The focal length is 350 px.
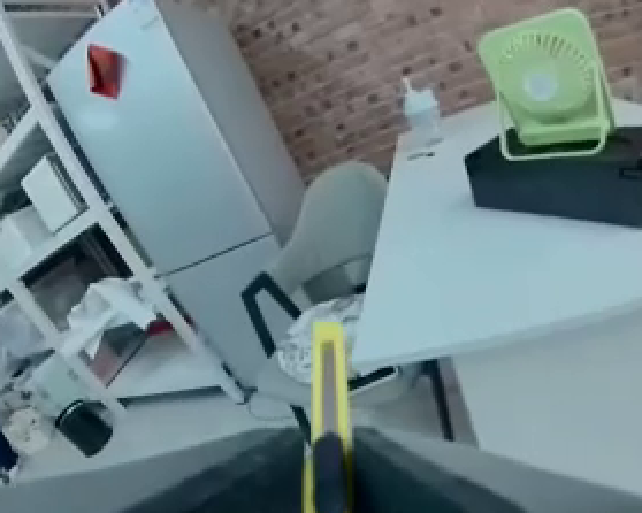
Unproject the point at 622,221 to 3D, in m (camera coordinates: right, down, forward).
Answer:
(0.326, -0.037, 0.305)

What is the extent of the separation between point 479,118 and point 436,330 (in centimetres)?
96.5

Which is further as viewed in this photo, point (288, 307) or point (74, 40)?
point (74, 40)

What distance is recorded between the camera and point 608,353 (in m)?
0.26

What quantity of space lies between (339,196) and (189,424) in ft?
4.48

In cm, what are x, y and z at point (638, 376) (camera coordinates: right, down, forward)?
(31.5, 12.0, 26.3)

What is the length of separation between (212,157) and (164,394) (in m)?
1.53

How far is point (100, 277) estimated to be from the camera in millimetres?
2040

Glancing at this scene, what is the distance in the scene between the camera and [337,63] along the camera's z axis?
4.516ft

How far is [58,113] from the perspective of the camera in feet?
3.46

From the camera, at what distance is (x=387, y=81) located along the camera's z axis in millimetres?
1374

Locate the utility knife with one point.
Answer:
[325, 452]

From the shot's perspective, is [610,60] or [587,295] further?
[610,60]

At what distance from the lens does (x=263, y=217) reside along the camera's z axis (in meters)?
1.10

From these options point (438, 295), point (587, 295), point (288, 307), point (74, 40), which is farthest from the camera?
point (74, 40)

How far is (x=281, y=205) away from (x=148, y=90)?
1.947ft

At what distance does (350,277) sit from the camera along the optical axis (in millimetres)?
1110

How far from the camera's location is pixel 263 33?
1364mm
